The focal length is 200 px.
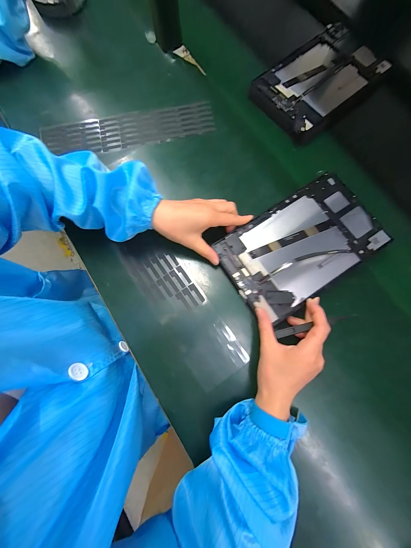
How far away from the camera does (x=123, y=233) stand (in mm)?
286

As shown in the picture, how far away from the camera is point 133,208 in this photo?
0.877 ft

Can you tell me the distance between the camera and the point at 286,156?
38.0 cm

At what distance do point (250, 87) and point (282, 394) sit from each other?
20.41 inches

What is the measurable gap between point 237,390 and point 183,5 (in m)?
1.016

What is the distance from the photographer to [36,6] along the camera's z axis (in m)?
0.471

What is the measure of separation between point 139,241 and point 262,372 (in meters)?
0.278

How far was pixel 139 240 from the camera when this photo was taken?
1.156ft

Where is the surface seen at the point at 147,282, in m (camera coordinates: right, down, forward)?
(-0.096, 0.014, 0.336)

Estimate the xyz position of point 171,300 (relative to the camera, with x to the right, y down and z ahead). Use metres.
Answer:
(-0.055, 0.043, 0.330)

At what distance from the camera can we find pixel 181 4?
23.49 inches

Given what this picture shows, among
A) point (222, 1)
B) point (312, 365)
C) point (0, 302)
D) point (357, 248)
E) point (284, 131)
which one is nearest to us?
point (0, 302)

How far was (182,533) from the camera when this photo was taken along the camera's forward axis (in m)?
0.227

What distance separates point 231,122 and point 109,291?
1.240ft

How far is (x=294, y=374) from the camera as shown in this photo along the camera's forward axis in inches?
9.91

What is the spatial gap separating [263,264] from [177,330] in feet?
0.555

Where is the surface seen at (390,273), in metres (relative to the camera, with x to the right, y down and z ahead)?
(0.303, -0.001, 0.335)

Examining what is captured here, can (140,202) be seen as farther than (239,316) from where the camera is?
No

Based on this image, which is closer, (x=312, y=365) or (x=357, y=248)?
(x=312, y=365)

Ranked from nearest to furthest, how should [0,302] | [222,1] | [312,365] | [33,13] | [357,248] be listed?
[0,302]
[312,365]
[357,248]
[33,13]
[222,1]

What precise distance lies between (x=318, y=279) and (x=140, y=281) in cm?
27.9

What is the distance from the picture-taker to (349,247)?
316mm

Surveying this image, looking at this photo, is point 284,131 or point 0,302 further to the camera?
point 284,131
